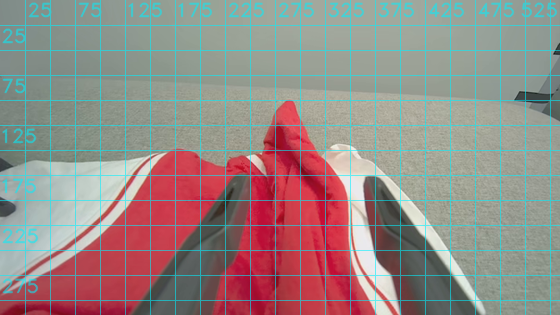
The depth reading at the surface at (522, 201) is 19.7 centimeters.
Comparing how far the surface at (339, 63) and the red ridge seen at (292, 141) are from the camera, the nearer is the red ridge seen at (292, 141).
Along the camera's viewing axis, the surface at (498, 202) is 19.5 centimeters out.
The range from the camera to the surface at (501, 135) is 26.8 centimeters.
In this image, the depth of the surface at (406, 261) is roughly 7.0 centimeters.
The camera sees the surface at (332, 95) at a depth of 34.2 centimeters.
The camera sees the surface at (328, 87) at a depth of 53.7 centimeters.
